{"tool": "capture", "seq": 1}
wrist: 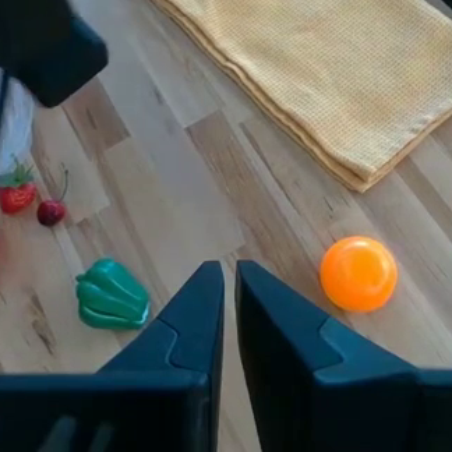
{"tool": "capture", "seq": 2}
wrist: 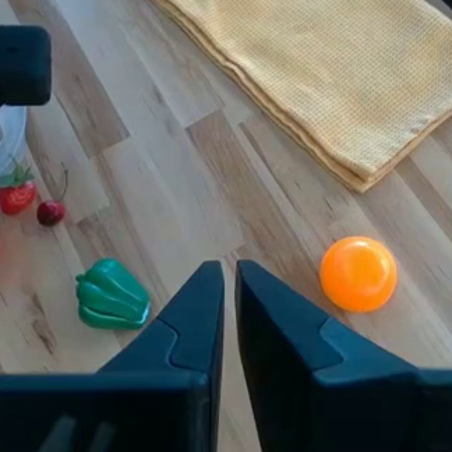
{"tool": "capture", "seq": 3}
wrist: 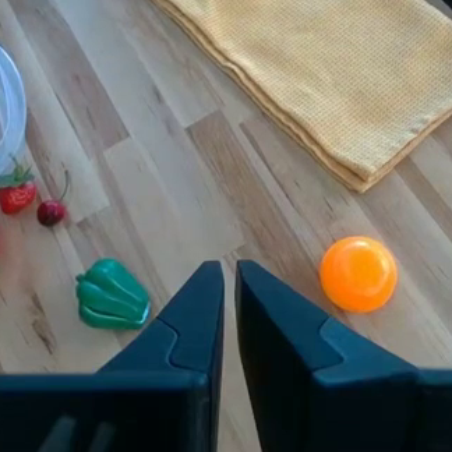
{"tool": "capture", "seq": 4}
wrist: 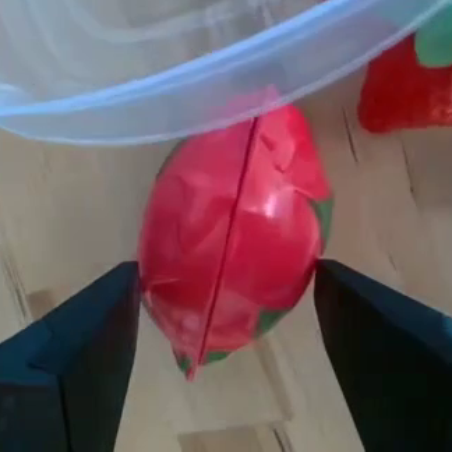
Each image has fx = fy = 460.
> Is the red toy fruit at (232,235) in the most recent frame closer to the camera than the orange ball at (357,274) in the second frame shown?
Yes
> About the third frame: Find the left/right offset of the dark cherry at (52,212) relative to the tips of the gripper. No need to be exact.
Left 13 cm
